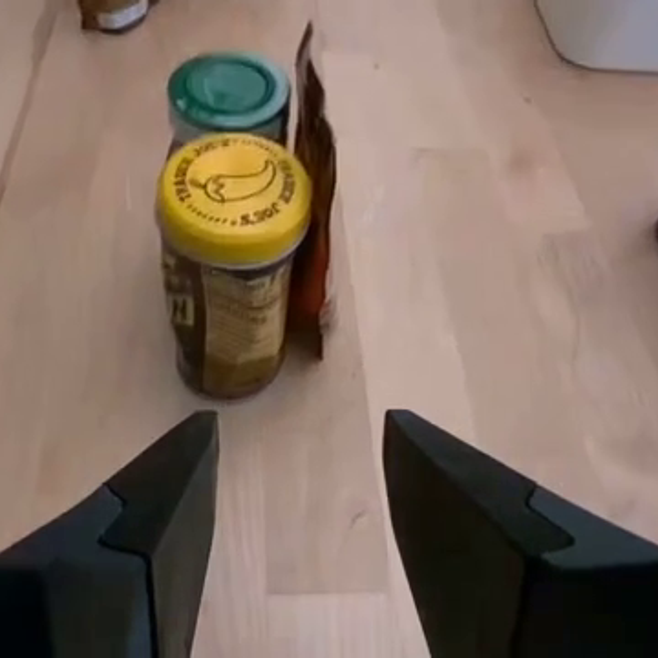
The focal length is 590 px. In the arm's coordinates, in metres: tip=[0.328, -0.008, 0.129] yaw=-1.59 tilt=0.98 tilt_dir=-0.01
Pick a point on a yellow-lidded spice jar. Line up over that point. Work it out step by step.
Yellow-lidded spice jar: pixel (234, 185)
Where the gripper would land: (274, 591)
Error right in the image ≈ -0.014 m
Error up in the image ≈ 0.093 m
Image right, in the arm's axes = (cos(yaw), sin(yaw)) = (cos(-1.59), sin(-1.59)) = (-0.019, -1.000)
Image up, in the arm's axes = (-sin(yaw), cos(yaw)) = (1.000, -0.019)
Move = error right * image right + error up * image up = -0.014 * (-0.019, -1.000) + 0.093 * (1.000, -0.019) = (0.093, 0.012) m
Target = tip + move = (0.328, -0.008) + (0.093, 0.012) = (0.421, 0.004) m
Distance to move = sqrt(0.093^2 + 0.012^2) = 0.094 m
Lined up to begin with (within 0.02 m)? 0.094 >= 0.02, so no
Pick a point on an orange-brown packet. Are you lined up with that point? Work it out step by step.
Orange-brown packet: pixel (311, 304)
Where the gripper would land: (274, 591)
Error right in the image ≈ 0.014 m
Error up in the image ≈ 0.091 m
Image right, in the arm's axes = (cos(yaw), sin(yaw)) = (cos(-1.59), sin(-1.59)) = (-0.019, -1.000)
Image up, in the arm's axes = (-sin(yaw), cos(yaw)) = (1.000, -0.019)
Move = error right * image right + error up * image up = 0.014 * (-0.019, -1.000) + 0.091 * (1.000, -0.019) = (0.091, -0.016) m
Target = tip + move = (0.328, -0.008) + (0.091, -0.016) = (0.419, -0.024) m
Distance to move = sqrt(0.091^2 + (-0.016)^2) = 0.092 m
Lined up (within 0.02 m)? 0.092 >= 0.02, so no
